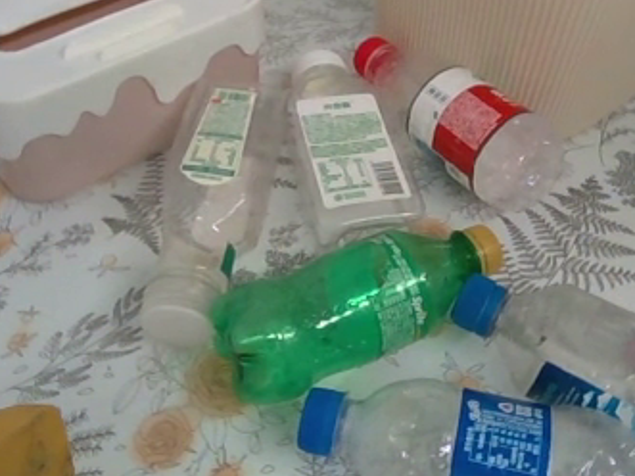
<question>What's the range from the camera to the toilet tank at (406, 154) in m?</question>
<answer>can't see any toilet tank</answer>
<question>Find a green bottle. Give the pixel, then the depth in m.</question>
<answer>(342, 315), 0.375 metres</answer>
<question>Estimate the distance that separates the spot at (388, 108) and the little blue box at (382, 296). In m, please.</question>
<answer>not visible</answer>
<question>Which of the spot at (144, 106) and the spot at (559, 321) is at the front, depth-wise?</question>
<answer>spot at (559, 321)</answer>
